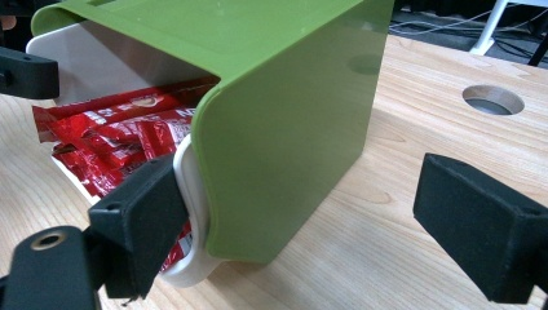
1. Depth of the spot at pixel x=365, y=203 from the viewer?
0.198 metres
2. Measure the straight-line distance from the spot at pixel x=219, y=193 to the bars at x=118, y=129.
0.091 metres
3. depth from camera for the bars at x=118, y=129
0.150 metres
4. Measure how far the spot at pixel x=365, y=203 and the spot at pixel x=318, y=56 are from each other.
0.123 metres
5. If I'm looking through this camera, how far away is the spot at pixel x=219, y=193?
0.092 metres
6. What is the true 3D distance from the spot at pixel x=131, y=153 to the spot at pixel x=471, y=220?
0.154 metres
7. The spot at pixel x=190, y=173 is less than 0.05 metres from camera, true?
no
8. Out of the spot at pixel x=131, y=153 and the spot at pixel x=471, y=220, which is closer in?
the spot at pixel x=471, y=220
